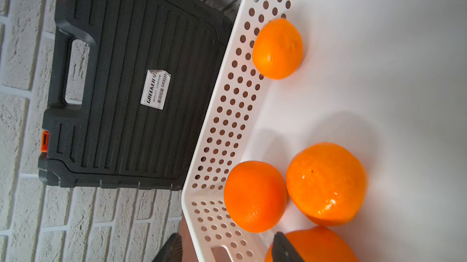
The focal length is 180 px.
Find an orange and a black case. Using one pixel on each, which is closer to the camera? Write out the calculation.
Orange: at (277, 47), depth: about 18.5 cm
Black case: at (117, 143), depth: about 33.0 cm
Compare the depths: 18.5 < 33.0
Closer to the camera: orange
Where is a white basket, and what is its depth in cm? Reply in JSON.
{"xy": [377, 79], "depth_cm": 15.0}
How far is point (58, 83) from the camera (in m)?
0.291
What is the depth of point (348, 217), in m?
0.130
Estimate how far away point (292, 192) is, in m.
0.161
